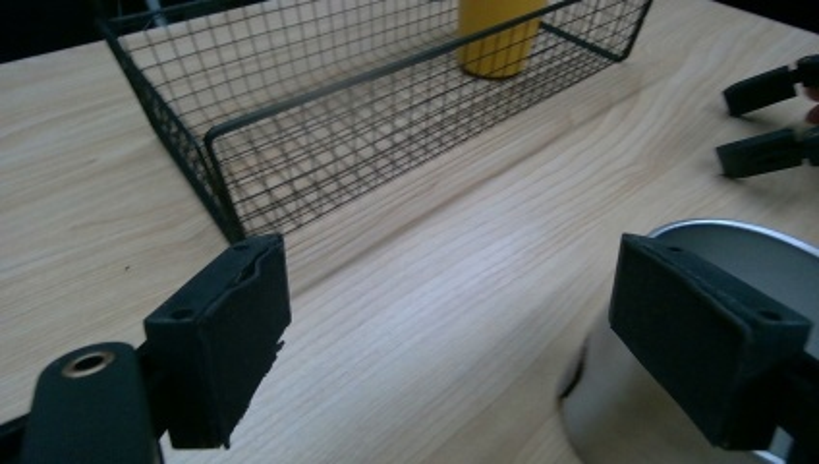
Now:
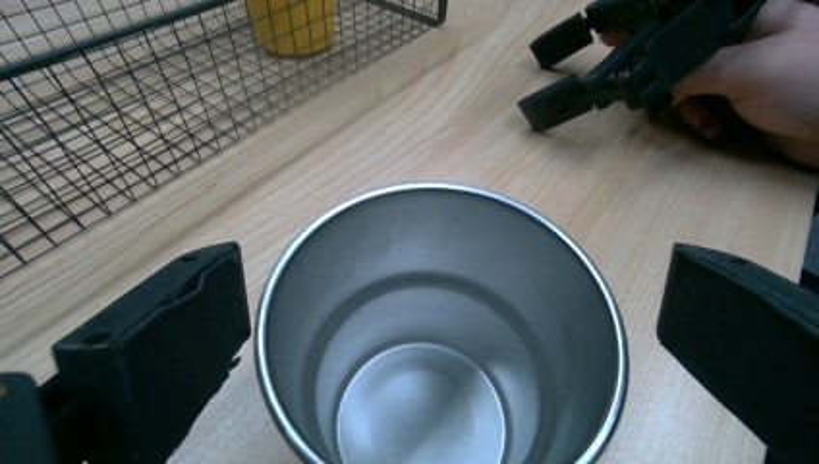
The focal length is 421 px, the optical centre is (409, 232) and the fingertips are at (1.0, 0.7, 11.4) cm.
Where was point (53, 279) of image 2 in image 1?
[320, 242]
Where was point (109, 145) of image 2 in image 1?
[345, 138]
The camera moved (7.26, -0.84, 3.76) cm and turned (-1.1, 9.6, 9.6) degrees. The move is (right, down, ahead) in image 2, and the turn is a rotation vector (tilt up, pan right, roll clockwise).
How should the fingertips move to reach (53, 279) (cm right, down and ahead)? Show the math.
Same point in image 1: (320, 242)
Lens distortion: small
Corrected for the turn = (320, 242) rotated by (1.1, -9.6, -9.6) degrees = (246, 256)
Parallax in x = 246 - 53 = 193 px
Pixels from centre = 246 - 409 = -163 px
Depth = (focal length · move right - pixels from centre · move ahead) / parallax = (421 · 7.26 - (-163) · 3.76) / 193 = (3056.46 - (-612.88)) / 193 = 3669.34 / 193 = 19.0 cm
Right of the camera ≈ -16.3 cm
Down from the camera ≈ 2.1 cm
From the fingertips = (right, down, depth) - fingertips = (-16.3, 2.1, 19.0) - (1.0, 0.7, 11.4) = (-17.3, 1.4, 7.6) cm
Between the fingers? no
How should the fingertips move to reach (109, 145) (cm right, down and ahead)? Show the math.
Same point in image 1: (345, 138)
Lens distortion: small
Corrected for the turn = (345, 138) rotated by (1.1, -9.6, -9.6) degrees = (254, 144)
Parallax in x = 254 - 109 = 145 px
Pixels from centre = 254 - 409 = -155 px
Depth = (focal length · move right - pixels from centre · move ahead) / parallax = (421 · 7.26 - (-155) · 3.76) / 145 = (3056.46 - (-582.8)) / 145 = 3639.26 / 145 = 25.1 cm
Right of the camera ≈ -18.1 cm
Down from the camera ≈ -5.2 cm
From the fingertips = (right, down, depth) - fingertips = (-18.1, -5.2, 25.1) - (1.0, 0.7, 11.4) = (-19.1, -5.9, 13.7) cm
Between the fingers? no
